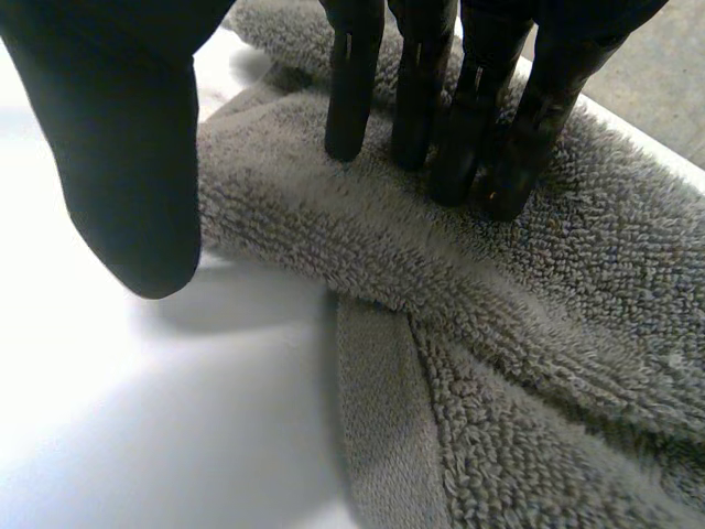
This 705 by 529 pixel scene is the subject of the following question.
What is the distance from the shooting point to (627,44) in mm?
641

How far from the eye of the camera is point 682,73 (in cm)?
59.5

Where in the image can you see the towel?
(529, 332)

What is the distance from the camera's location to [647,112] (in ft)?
2.08

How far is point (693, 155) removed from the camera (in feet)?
1.96

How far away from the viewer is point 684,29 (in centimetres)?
58.8

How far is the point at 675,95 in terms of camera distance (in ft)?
1.98
